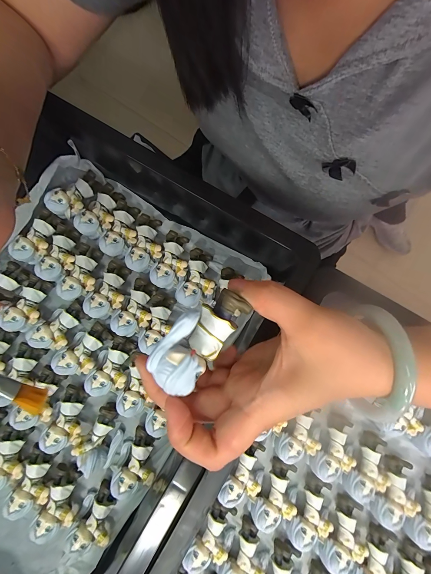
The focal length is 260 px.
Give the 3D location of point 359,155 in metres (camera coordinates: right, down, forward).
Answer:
(0.107, -0.098, 0.193)

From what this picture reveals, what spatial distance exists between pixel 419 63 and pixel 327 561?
1.271 feet

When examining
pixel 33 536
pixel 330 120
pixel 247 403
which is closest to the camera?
pixel 247 403

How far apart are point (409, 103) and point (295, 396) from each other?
0.596 ft

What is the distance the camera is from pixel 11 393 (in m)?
0.117

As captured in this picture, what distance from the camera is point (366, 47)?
0.473ft

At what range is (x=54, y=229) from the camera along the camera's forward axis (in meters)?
0.294

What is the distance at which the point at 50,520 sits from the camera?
0.241 metres

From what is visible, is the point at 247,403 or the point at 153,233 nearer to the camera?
the point at 247,403

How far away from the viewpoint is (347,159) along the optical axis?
7.84 inches

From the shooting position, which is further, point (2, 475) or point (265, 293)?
point (2, 475)

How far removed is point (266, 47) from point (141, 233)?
0.191 m

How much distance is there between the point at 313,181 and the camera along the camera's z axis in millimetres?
236

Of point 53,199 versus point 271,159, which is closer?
point 271,159

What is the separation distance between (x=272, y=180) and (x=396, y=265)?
54.40 inches

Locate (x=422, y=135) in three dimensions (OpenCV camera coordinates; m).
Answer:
(0.132, -0.097, 0.165)

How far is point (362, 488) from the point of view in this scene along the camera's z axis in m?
0.246

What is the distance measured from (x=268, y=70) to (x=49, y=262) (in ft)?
0.878

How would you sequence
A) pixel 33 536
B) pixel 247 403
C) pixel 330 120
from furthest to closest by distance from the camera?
pixel 33 536 → pixel 330 120 → pixel 247 403

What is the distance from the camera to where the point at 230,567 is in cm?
24.0

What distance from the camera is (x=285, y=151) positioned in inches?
9.33

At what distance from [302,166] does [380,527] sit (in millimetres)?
351

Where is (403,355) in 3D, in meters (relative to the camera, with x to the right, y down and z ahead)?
(0.096, 0.035, 0.133)
